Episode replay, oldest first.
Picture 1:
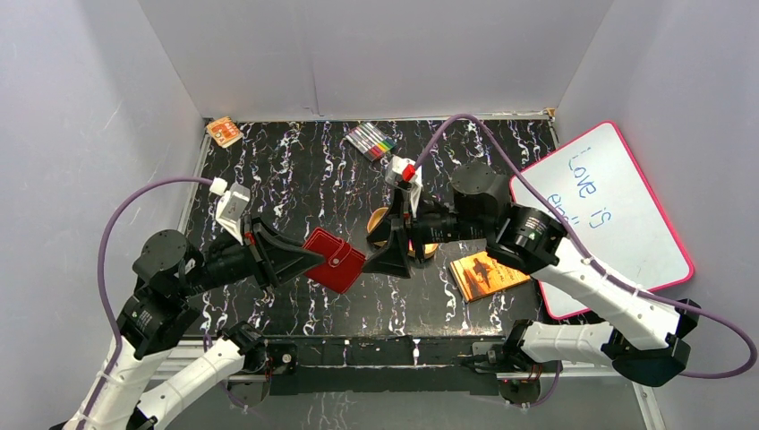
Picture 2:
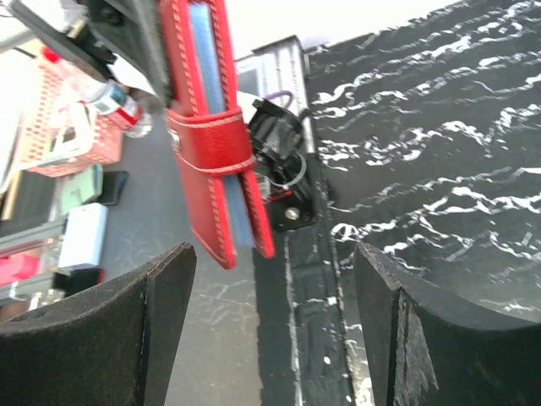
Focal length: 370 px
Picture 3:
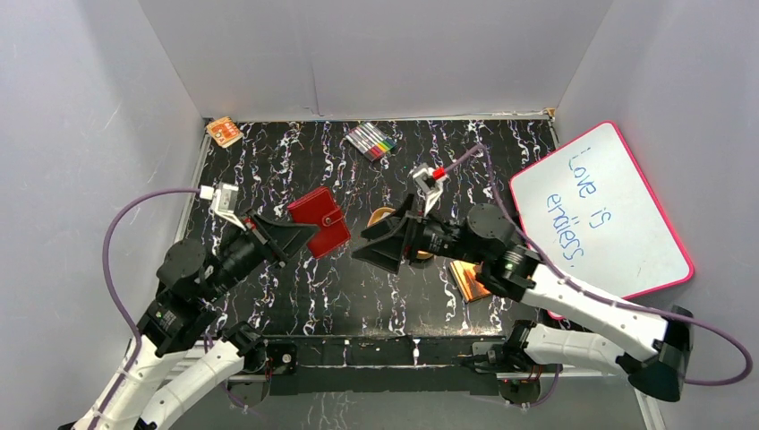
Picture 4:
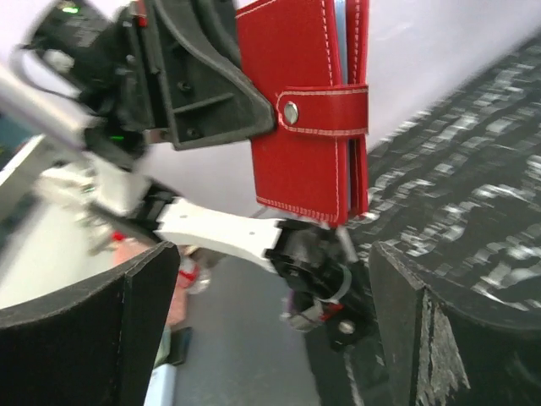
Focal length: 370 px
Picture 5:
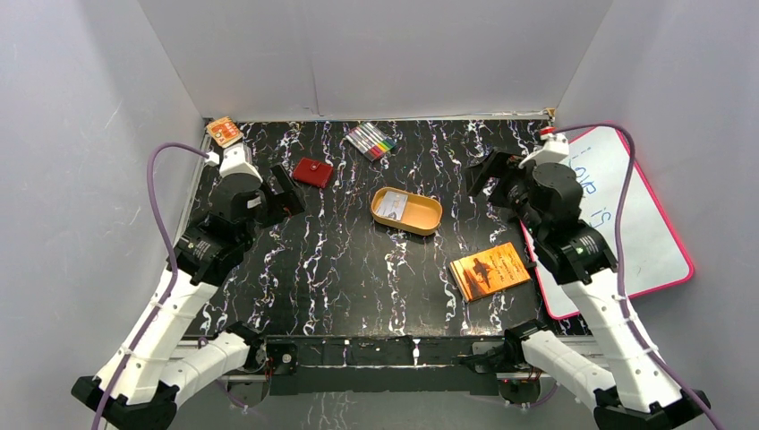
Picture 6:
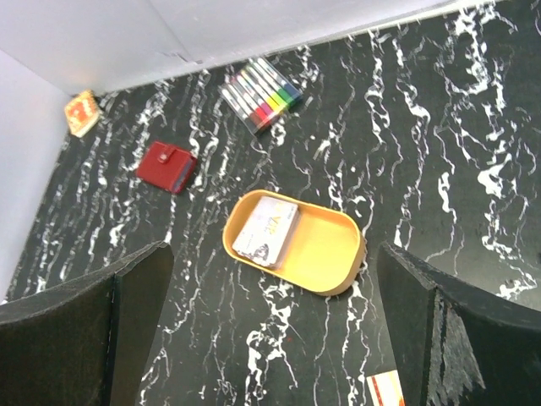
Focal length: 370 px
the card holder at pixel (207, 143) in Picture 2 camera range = 12.9 centimeters
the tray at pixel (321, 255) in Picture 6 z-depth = 47.9 centimeters
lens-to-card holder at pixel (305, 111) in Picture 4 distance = 15.9 centimeters
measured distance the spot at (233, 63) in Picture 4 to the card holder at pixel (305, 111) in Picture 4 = 8.1 centimeters
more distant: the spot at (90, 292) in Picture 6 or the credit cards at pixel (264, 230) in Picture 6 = the credit cards at pixel (264, 230) in Picture 6
